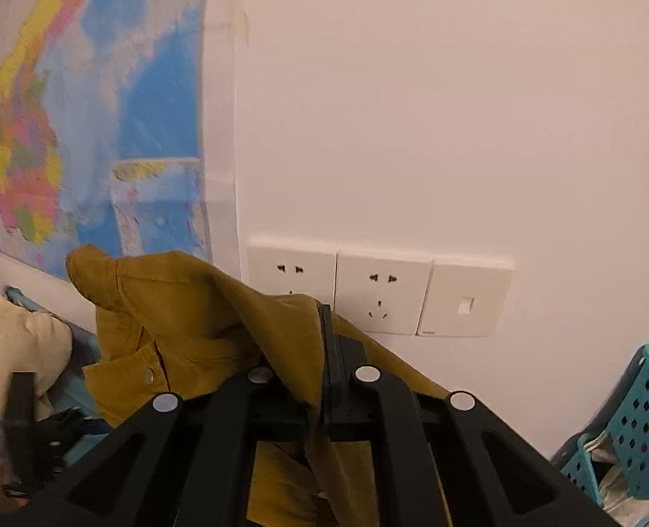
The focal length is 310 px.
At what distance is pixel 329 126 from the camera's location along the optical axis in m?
0.217

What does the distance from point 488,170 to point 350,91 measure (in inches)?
4.87

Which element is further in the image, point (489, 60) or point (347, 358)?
point (489, 60)

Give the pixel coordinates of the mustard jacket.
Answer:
(188, 315)

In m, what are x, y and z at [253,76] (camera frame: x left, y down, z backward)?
(0.056, -0.152, -0.210)

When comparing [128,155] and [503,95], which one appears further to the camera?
[128,155]

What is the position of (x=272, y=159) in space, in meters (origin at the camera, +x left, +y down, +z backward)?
(0.042, -0.083, -0.234)

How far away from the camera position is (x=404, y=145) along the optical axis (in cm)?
21.3

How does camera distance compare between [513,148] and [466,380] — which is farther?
[466,380]

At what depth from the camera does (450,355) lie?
27.3 cm

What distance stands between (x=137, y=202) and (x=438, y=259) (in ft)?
0.981

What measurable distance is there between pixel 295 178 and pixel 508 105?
0.187 metres

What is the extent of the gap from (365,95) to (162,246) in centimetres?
24.6

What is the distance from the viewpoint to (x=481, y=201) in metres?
0.216

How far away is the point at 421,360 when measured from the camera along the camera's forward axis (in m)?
0.281

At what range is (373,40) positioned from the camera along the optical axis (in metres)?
0.185

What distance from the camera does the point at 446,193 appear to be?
0.220 meters

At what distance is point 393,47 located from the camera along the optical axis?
18.5 centimetres
